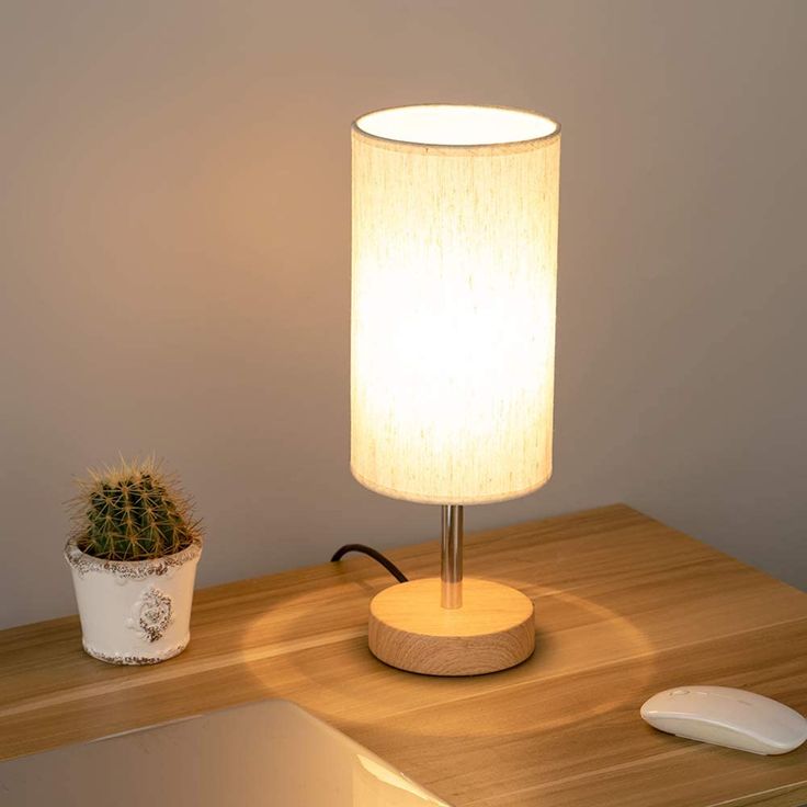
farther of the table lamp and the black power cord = The black power cord.
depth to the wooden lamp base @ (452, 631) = 1.40m.
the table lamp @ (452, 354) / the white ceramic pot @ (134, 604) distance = 0.25m.
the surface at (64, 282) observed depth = 1.46m.
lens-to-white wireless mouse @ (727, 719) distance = 1.28m.
